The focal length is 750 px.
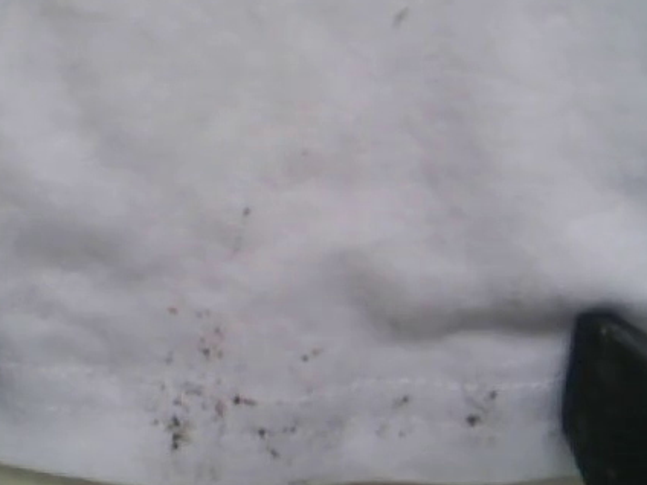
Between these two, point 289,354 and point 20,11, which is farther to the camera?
point 289,354

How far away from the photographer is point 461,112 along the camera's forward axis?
0.107m

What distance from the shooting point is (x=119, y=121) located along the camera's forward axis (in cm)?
10.6

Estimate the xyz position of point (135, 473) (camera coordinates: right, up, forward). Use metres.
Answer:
(-0.031, -0.038, 0.126)

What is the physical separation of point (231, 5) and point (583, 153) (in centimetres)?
5.4

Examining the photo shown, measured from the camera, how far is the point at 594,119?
10.9 centimetres

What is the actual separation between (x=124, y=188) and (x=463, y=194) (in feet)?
0.164

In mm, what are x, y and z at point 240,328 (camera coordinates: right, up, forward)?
(-13, -13, 119)

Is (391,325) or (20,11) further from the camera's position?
(391,325)

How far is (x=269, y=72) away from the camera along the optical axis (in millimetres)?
105

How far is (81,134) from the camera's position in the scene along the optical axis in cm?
10.6

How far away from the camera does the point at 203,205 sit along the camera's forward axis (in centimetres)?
11.1

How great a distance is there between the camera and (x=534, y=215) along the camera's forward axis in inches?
4.42

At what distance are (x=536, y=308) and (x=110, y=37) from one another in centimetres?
7.6

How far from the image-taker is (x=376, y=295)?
11.8 centimetres

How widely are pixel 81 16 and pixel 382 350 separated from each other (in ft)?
0.224

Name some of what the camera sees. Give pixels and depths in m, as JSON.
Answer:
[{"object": "speckled hem", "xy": [273, 418], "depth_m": 0.124}]

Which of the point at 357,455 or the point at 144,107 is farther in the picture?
the point at 357,455
